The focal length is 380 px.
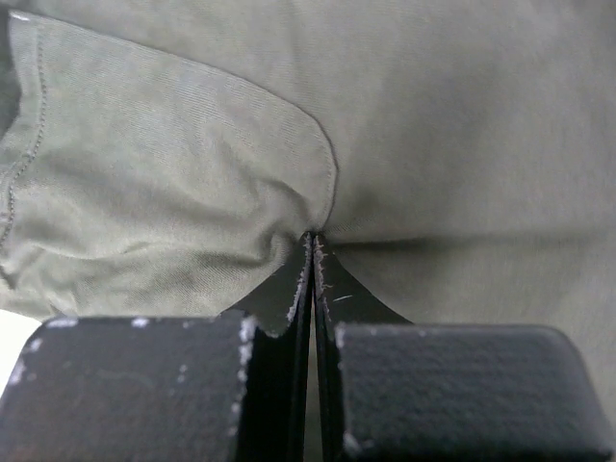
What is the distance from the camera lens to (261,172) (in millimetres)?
166

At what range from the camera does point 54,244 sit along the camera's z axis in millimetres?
184

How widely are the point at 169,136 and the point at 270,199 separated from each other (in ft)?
0.178

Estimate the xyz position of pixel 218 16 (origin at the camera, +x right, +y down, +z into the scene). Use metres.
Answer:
(-0.041, -0.094, 0.161)

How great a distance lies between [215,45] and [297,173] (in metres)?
0.068

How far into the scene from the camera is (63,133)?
0.581ft

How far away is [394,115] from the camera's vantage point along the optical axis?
155 millimetres

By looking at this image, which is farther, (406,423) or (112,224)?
(112,224)

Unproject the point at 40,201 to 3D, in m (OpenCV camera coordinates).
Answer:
(-0.132, -0.014, 0.179)

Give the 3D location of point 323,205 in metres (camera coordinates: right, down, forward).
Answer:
(0.006, -0.011, 0.164)

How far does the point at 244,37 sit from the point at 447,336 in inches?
6.36

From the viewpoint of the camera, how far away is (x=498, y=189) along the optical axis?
0.152 m

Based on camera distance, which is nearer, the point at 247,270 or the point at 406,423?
the point at 406,423

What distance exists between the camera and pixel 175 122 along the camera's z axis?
0.547 feet

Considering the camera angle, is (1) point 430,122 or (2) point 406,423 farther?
(1) point 430,122

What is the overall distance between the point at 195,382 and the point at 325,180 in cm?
13.3

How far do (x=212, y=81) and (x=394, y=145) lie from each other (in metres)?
0.085

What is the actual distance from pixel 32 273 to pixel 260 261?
12.3 cm

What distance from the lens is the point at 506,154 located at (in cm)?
15.0

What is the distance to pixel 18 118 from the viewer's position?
0.176 m

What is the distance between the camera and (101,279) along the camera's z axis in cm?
18.7
